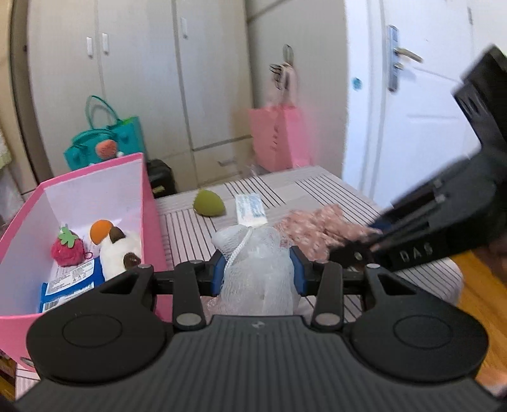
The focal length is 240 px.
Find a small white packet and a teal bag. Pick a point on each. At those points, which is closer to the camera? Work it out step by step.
Small white packet: pixel (250, 213), depth ≈ 34.4 cm
Teal bag: pixel (125, 132), depth ≈ 74.4 cm
Depths: 34.4 < 74.4
Closer to the camera: small white packet
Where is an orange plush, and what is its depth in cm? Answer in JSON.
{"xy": [101, 228], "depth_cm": 29.5}
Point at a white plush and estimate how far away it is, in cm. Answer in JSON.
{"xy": [111, 252], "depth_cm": 20.3}
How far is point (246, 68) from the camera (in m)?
1.048
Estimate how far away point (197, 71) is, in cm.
94.5
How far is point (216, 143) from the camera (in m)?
1.153
